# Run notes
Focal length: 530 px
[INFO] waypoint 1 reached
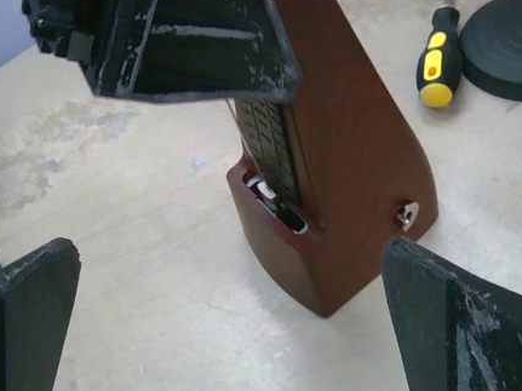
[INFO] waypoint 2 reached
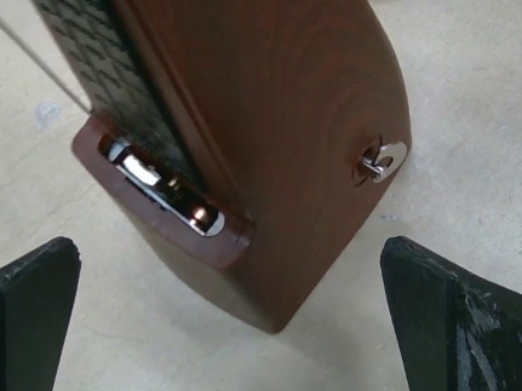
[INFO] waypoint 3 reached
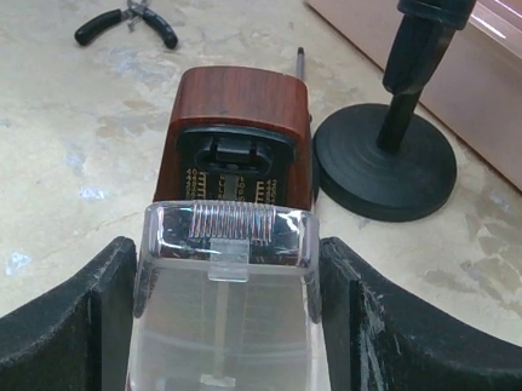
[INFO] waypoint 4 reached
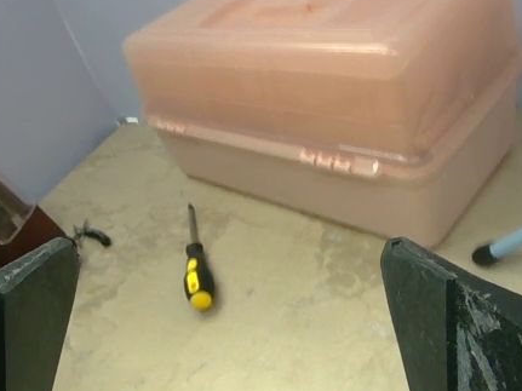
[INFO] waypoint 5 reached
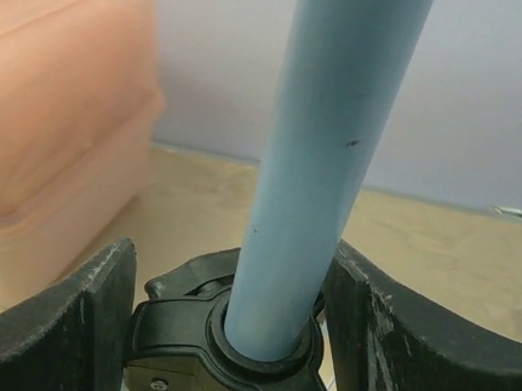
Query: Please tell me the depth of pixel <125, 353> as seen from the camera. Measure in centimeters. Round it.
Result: The depth is 13 cm.
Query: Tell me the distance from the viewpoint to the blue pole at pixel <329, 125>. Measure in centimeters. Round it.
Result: I'd say 8 cm.
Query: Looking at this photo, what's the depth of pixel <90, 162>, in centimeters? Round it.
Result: Roughly 38 cm from the viewpoint.
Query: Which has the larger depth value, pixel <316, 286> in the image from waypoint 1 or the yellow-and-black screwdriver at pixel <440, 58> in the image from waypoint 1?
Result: Farther: the yellow-and-black screwdriver at pixel <440, 58> in the image from waypoint 1
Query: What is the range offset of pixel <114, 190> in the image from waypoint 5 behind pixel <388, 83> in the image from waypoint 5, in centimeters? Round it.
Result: Around 37 cm deeper.
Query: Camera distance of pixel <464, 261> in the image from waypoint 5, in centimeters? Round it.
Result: Roughly 54 cm from the viewpoint.
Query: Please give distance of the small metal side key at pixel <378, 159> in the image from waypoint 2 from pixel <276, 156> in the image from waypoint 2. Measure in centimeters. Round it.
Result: I'd say 6 cm.
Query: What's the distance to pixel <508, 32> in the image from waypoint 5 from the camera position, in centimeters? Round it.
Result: Maybe 51 cm.
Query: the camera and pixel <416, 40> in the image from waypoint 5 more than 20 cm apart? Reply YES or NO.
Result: NO
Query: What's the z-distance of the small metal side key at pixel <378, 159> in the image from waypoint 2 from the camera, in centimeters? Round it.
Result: I'd say 19 cm.
